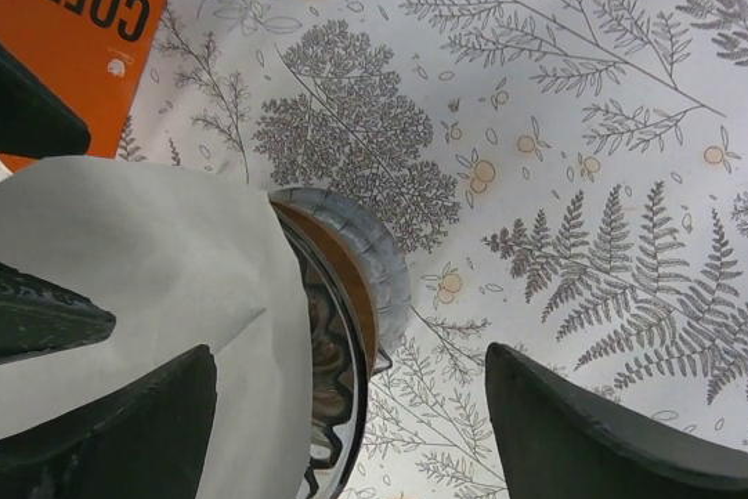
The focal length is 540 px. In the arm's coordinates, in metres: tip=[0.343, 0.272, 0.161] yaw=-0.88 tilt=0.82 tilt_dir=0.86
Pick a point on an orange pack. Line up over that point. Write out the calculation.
Orange pack: at (73, 14)
Spot straight below the gripper: (369, 338)
Offset right in the image: about -0.146 m
Offset up in the image: about 0.142 m
Image right, in the arm's axes = (cos(yaw), sin(yaw)) = (cos(-0.88), sin(-0.88)) = (0.637, -0.771)
Image up, in the arm's axes = (-sin(yaw), cos(yaw)) = (0.771, 0.637)
Move = offset right * image right + offset up * image up = -0.146 * (0.637, -0.771) + 0.142 * (0.771, 0.637) = (0.016, 0.203) m
New position = tip + move = (0.343, 0.272) + (0.016, 0.203) = (0.359, 0.475) m
Distance to move = sqrt(0.016^2 + 0.203^2) = 0.204 m
Already lined up (within 0.02 m)? 0.204 >= 0.02, so no
